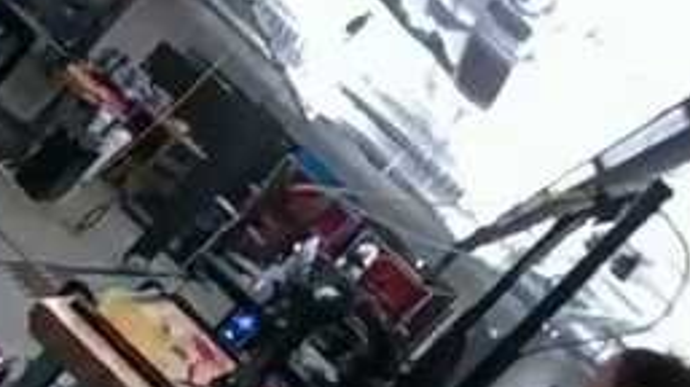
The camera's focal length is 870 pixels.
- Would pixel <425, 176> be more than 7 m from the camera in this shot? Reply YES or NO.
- NO
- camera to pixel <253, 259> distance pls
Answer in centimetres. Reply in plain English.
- From the lens, pixel <253, 259> is about 335.8 cm away.
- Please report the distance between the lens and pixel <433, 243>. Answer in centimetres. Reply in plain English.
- Pixel <433, 243> is at a depth of 483.9 cm.
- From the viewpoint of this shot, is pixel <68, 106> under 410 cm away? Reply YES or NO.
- NO
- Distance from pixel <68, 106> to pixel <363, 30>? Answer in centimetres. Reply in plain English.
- Pixel <68, 106> lies at a distance from pixel <363, 30> of about 186.7 cm.
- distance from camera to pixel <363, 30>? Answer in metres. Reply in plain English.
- Looking through the camera, pixel <363, 30> is about 5.025 m away.
